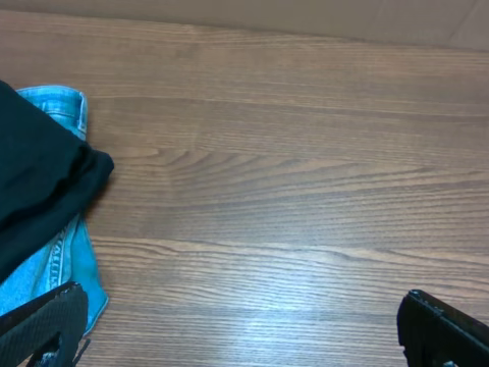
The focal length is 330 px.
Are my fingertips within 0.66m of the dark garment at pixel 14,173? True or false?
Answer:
true
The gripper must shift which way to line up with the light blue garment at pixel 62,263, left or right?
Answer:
Easy: left.
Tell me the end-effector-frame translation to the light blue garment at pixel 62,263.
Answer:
Move the gripper 0.180m to the left, 0.140m down and 0.185m forward.
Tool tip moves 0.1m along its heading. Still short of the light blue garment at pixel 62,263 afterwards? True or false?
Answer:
true
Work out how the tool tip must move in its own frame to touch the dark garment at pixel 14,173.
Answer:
In the end effector's own frame, reaching the dark garment at pixel 14,173 takes a move of 0.227m to the left, 0.061m down and 0.223m forward.
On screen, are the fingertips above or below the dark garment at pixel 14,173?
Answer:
The fingertips appear below the dark garment at pixel 14,173 in the frame.
